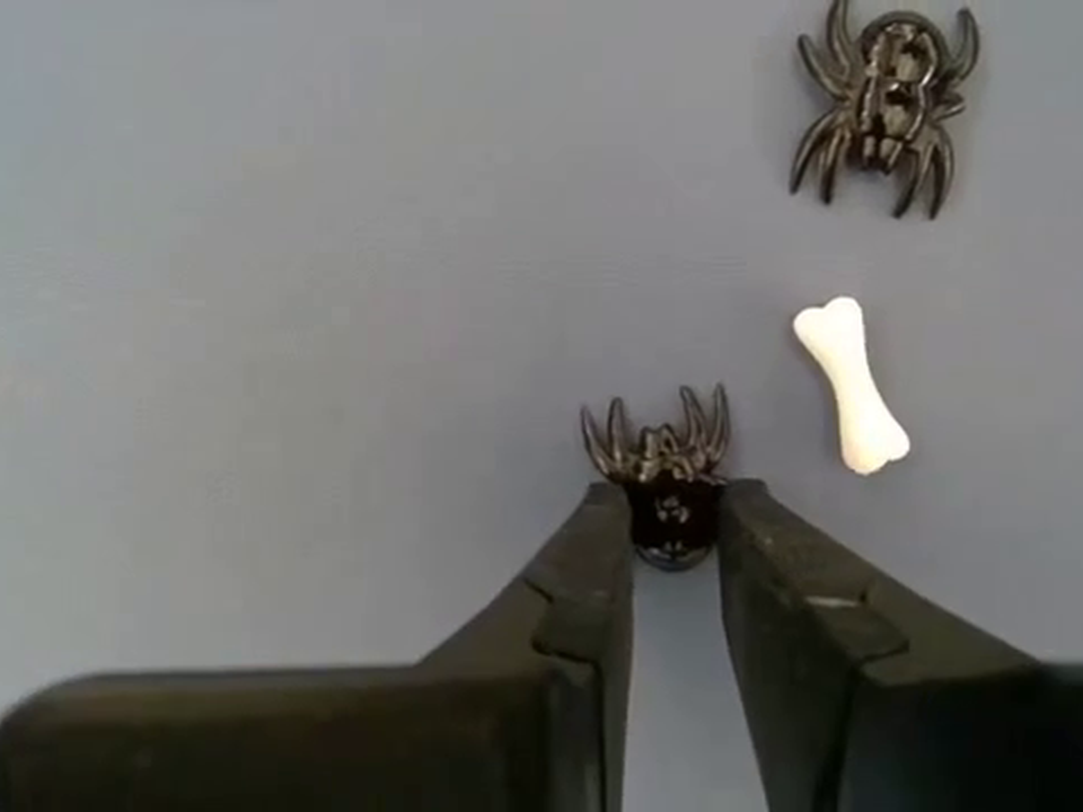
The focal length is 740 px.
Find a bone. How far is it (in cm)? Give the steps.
Position in the image: (851, 384)
Edge pixels: (822, 307), (883, 465)
Size in pixels = √((883 - 822)² + (465 - 307)²) = 169 px
Physical size ≈ 2.4 cm
Distance from the camera = focal length × physical size / size in pixels = 740 × 2.4 / 169 = 10.5 cm
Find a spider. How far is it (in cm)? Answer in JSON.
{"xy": [664, 447], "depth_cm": 10.7}
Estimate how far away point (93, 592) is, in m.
0.118
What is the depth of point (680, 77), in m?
0.104
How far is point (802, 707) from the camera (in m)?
0.073
